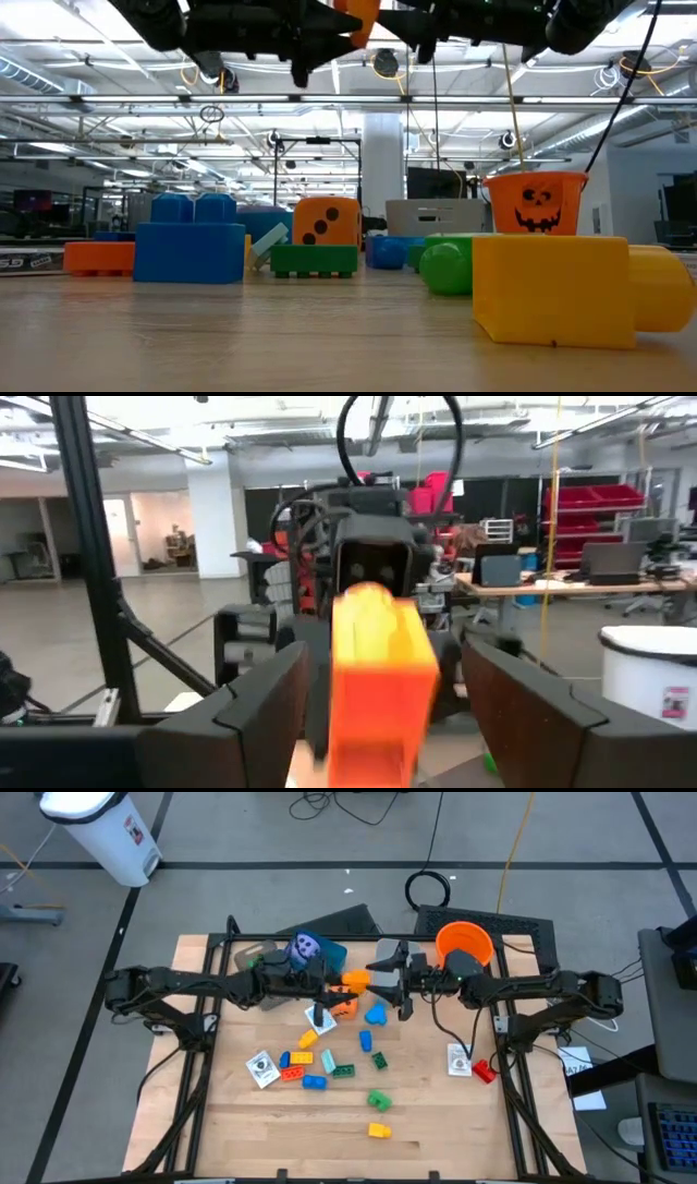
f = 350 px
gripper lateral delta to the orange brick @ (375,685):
left 0.3 centimetres
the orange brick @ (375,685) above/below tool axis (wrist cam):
down 0.9 centimetres
